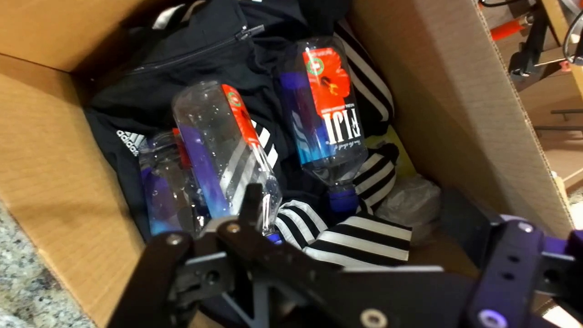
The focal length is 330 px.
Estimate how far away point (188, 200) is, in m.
0.322
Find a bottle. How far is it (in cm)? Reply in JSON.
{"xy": [225, 151], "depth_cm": 29.8}
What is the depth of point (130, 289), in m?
0.087
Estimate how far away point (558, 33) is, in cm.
44.3
